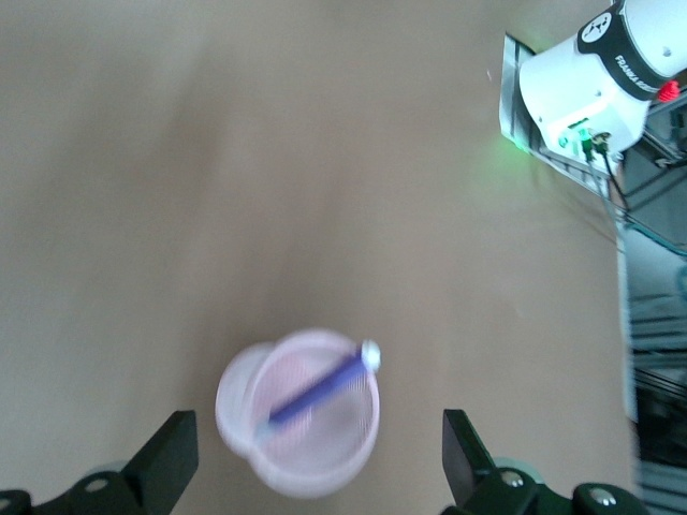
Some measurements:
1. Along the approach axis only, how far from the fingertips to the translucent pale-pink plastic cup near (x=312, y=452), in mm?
About 88mm.
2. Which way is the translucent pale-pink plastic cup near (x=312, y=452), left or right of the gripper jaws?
For the translucent pale-pink plastic cup near (x=312, y=452), it's left.
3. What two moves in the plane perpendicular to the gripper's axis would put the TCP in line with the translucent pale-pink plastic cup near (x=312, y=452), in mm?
The sideways and vertical offset from the gripper's axis to the translucent pale-pink plastic cup near (x=312, y=452) is 11mm to the left and 64mm down.
